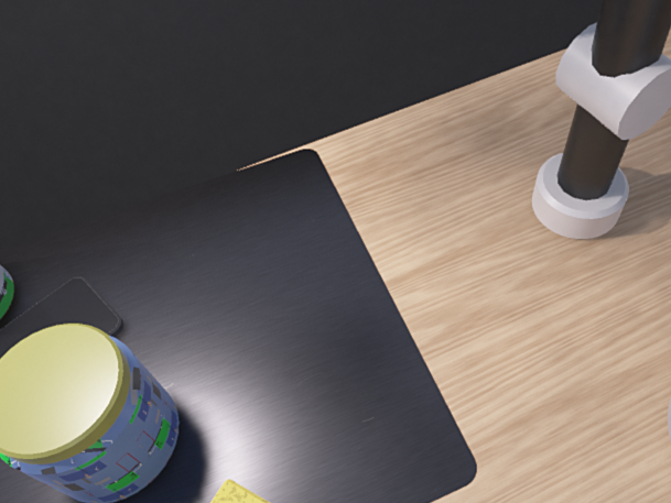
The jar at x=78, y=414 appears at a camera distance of 13.7 inches.
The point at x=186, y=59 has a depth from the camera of 33.7 inches.
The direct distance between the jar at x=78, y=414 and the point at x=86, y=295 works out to 6.8 inches.
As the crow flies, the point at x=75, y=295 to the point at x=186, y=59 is 18.2 inches.
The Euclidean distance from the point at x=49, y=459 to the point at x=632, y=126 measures 15.9 inches.
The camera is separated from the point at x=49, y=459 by 13.4 inches.
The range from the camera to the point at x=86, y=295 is 19.8 inches.
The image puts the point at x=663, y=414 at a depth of 15.9 inches.
